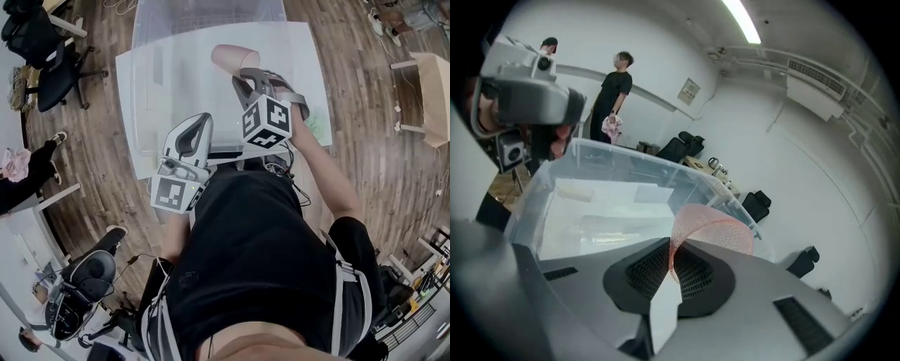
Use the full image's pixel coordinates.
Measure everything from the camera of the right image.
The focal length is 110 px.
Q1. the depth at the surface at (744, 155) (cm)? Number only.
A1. 198

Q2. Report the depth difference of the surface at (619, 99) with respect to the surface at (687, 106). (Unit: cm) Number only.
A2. -125

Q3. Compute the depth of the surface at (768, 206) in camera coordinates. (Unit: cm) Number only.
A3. 154

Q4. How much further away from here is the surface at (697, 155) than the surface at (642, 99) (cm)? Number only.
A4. 91

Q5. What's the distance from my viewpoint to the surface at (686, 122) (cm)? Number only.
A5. 288

